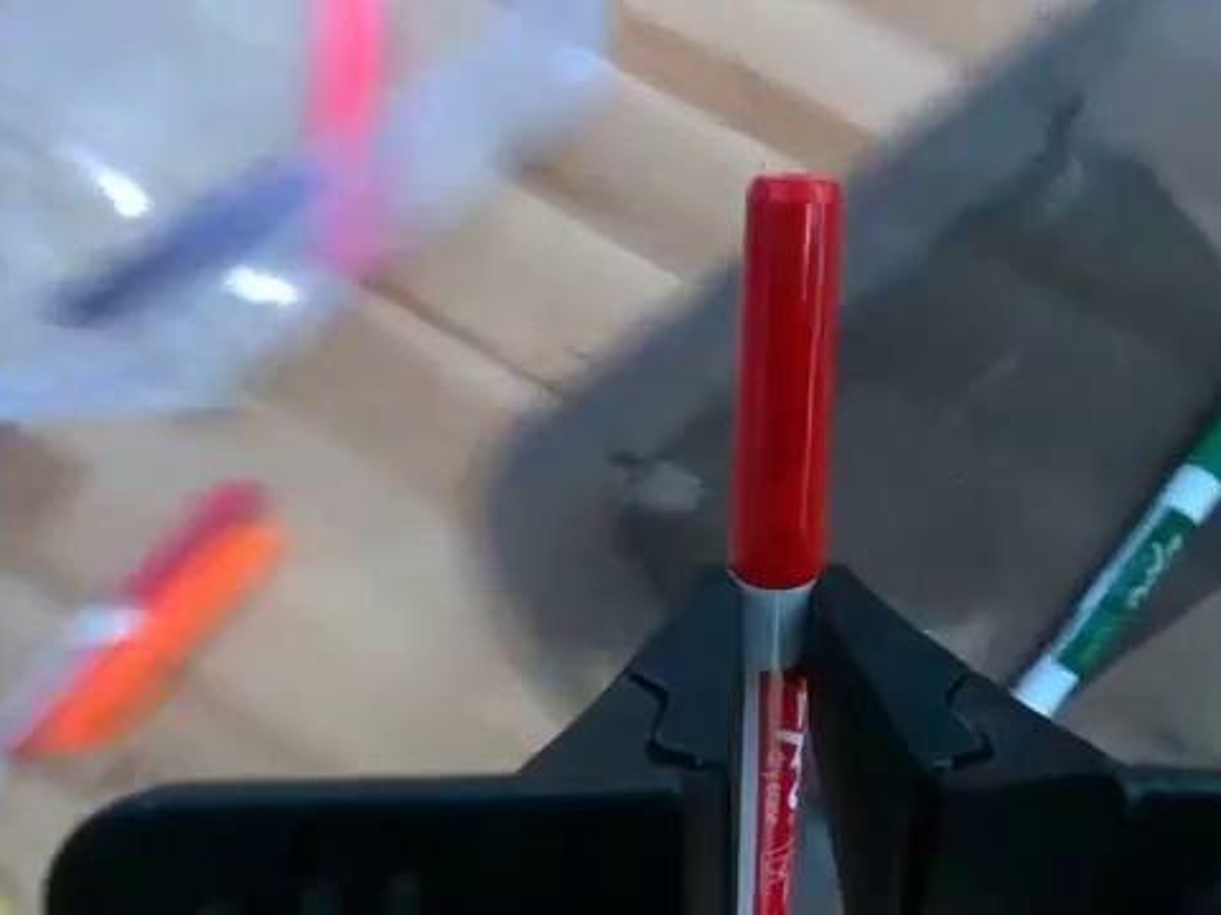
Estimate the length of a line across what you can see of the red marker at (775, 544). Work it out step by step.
Real span ≈ 1.1 cm
Edges: (732, 543), (826, 547)
Span in the image = sqrt((826 - 732)^2 + (547 - 543)^2) = 94 px
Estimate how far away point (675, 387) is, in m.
0.229
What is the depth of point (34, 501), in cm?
24.4
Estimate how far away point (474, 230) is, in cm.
23.6
